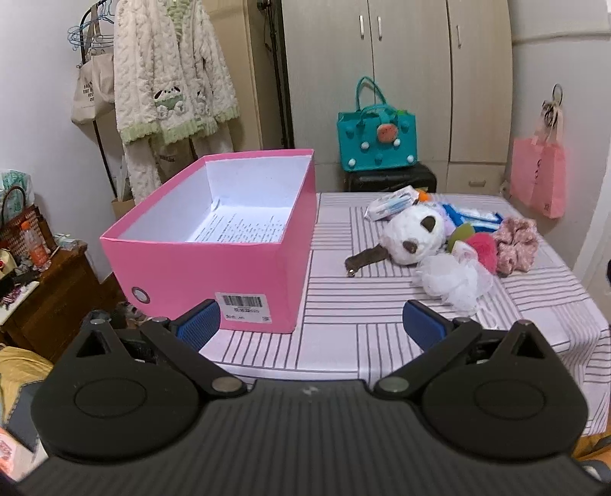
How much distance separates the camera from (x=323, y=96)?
106.1 cm

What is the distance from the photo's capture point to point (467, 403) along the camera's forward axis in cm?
4.7

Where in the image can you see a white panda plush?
[414,239]

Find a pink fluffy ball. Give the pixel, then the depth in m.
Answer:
(483, 246), 0.299 m

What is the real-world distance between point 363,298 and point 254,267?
5.61 inches

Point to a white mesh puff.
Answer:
(455,281)

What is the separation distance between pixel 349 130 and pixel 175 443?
1022mm

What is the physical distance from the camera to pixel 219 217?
1.628 ft

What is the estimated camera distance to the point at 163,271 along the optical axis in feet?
0.808

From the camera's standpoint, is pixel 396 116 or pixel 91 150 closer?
pixel 396 116

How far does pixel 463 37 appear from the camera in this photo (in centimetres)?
86.7

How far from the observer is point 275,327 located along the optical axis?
0.878 ft

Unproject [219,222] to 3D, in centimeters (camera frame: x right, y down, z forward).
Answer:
(-15.5, -2.3, 48.2)

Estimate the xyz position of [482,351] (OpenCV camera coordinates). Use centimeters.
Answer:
(6.2, 4.1, 8.2)

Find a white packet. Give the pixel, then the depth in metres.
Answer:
(393, 202), 0.429 metres

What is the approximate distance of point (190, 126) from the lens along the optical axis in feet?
2.931

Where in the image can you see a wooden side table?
(42, 286)

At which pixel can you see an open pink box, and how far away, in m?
(214, 267), 0.233 m

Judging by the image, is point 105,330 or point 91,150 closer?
point 105,330

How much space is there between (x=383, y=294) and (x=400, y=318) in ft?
0.133

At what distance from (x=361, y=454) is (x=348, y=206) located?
1.606 feet

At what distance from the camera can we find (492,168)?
117.0 centimetres
